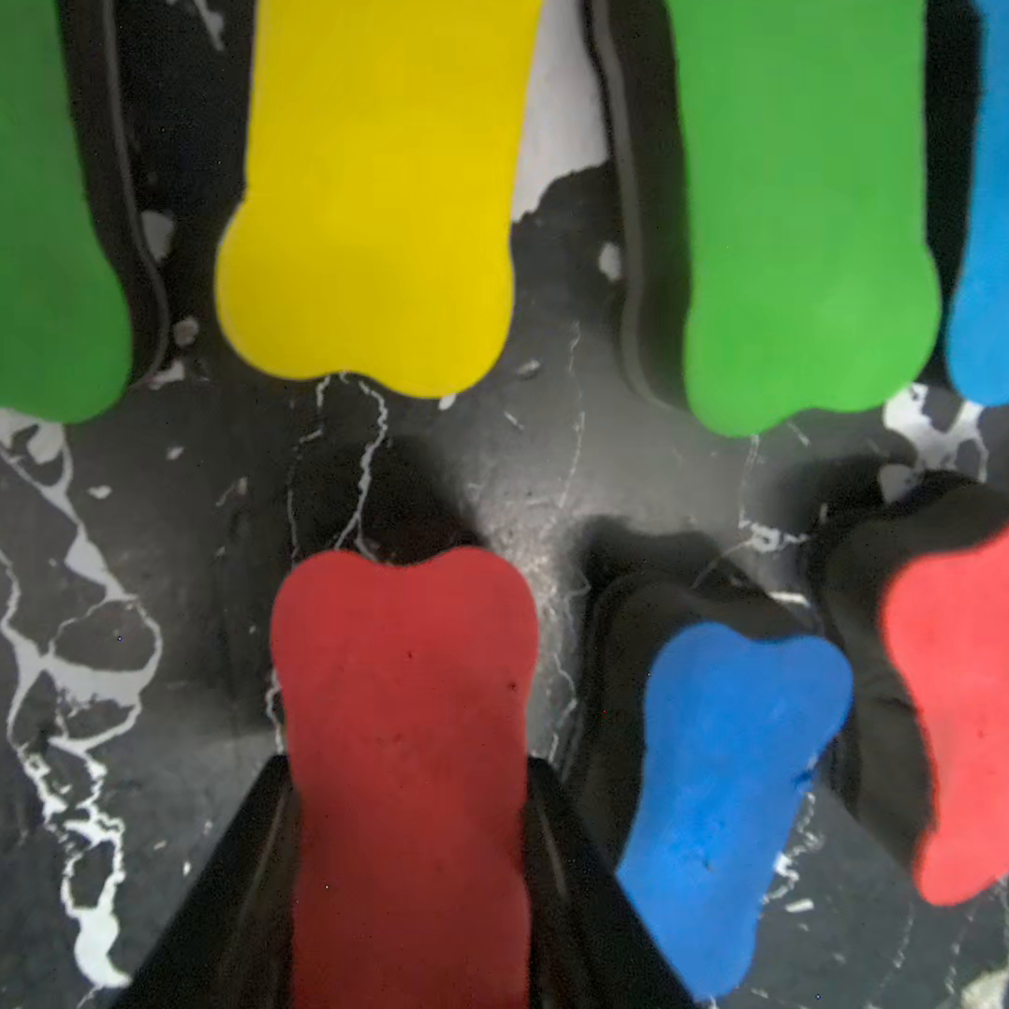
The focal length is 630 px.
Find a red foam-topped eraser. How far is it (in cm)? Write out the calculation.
Position in the image: (405, 651)
Opposite edges: (293, 778), (526, 778)
Span in the image = 526 - 293 = 233 px
Physical span ≈ 3.2 cm
Distance from the camera = focal length · physical span / span in the image = 630 · 3.2 / 233 = 8.7 cm
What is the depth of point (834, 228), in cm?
8.6
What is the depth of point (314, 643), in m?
0.092
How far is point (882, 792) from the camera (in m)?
0.120
